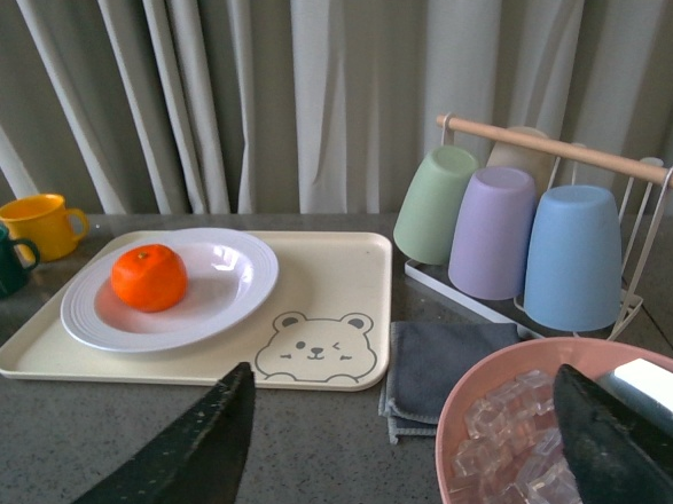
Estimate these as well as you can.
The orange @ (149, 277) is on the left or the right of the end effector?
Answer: Left
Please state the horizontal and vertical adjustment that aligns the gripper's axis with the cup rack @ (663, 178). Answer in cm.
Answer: 22.3cm right, 4.2cm down
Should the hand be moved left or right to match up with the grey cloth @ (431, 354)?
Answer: Right
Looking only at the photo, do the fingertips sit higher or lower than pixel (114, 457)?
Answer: Higher
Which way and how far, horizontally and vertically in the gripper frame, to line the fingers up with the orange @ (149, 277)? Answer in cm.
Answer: 23.1cm left, 16.5cm down
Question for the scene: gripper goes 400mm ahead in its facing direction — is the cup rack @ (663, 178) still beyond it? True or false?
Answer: False
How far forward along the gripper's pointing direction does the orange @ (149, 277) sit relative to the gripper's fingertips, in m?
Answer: 0.323m
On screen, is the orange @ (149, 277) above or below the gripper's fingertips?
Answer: Above
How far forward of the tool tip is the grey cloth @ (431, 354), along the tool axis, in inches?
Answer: 9.8in
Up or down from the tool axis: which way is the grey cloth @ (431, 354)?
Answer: Down
